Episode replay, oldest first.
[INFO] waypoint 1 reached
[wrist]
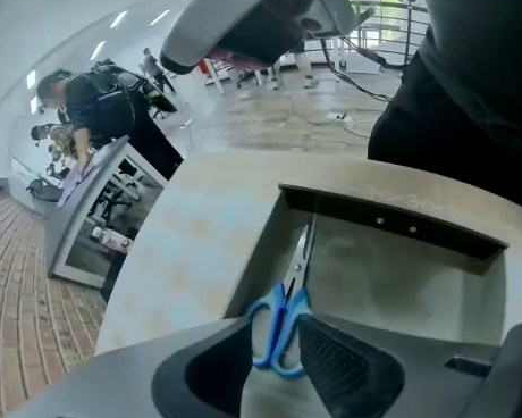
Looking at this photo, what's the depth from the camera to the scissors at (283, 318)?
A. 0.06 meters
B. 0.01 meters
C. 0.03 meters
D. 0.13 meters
D. 0.13 meters
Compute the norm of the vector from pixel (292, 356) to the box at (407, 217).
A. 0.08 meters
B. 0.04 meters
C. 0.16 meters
C. 0.16 meters
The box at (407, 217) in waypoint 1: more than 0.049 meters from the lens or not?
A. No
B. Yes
B. Yes
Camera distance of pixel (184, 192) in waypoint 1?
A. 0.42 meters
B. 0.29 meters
B. 0.29 meters
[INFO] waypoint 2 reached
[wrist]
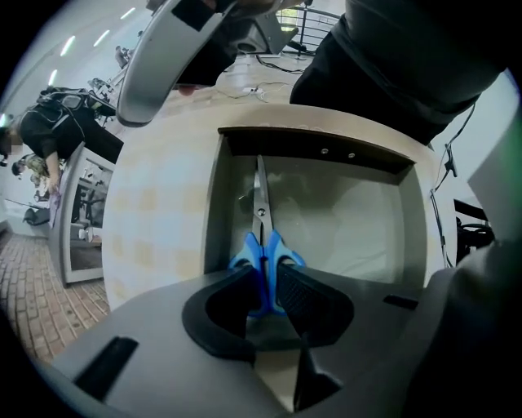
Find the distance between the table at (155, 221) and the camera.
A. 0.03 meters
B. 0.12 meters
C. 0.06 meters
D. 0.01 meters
B. 0.12 meters
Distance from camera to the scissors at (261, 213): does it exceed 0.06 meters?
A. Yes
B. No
A. Yes
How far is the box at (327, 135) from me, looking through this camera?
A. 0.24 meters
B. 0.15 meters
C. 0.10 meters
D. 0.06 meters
C. 0.10 meters
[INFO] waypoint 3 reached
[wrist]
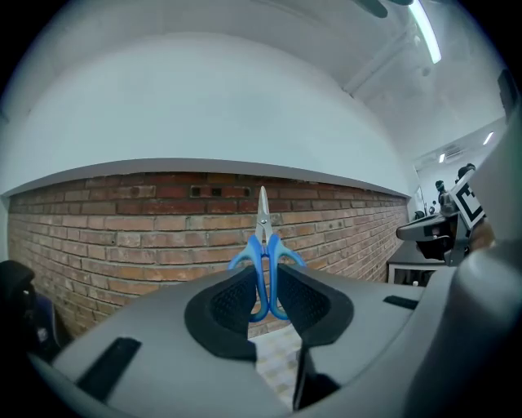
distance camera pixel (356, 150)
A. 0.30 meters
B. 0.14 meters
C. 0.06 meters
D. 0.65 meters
D. 0.65 meters
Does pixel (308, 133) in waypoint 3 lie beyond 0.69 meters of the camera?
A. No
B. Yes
A. No
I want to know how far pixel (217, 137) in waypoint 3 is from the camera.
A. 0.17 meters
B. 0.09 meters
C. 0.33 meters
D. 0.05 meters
C. 0.33 meters
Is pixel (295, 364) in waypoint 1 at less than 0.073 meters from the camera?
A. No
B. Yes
A. No
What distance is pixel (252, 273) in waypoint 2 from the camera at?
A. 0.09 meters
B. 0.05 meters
A. 0.09 meters
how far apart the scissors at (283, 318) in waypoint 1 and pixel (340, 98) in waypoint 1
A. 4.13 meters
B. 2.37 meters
B. 2.37 meters
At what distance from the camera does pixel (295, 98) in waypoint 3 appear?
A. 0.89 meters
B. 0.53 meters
B. 0.53 meters
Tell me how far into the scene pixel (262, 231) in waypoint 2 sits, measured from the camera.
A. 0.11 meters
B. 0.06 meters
A. 0.11 meters
